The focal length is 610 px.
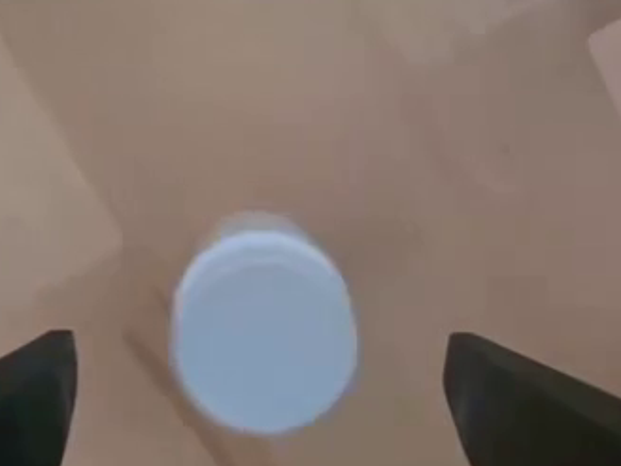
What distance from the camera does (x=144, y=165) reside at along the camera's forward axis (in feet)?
0.588

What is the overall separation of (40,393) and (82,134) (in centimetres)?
11.6

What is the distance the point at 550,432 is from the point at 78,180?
0.145 meters

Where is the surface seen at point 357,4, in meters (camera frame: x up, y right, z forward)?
(0.064, 0.012, 0.178)

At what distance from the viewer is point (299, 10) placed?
17.7 centimetres

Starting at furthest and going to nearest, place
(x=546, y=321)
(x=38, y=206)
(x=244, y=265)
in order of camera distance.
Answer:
1. (x=546, y=321)
2. (x=38, y=206)
3. (x=244, y=265)

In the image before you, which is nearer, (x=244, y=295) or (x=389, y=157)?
(x=244, y=295)

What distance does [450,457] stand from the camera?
0.203m

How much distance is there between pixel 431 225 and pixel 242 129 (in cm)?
6.3

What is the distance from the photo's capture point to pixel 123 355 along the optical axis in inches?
7.39

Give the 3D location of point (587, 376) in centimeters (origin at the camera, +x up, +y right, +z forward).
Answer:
(-4.5, 8.4, 20.3)

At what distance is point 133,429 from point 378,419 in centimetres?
7.9

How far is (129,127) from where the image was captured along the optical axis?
0.581ft

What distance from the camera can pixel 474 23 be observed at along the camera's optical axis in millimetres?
182

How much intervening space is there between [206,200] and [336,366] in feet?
0.269

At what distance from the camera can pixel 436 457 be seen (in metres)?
0.203

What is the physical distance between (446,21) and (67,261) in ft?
0.431

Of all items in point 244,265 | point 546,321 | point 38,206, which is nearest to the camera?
point 244,265

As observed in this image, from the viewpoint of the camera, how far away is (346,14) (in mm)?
178

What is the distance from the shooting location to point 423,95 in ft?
0.604

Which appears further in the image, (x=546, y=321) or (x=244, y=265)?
(x=546, y=321)

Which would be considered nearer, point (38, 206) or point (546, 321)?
point (38, 206)

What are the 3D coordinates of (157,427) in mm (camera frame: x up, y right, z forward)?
(-63, -50, 193)
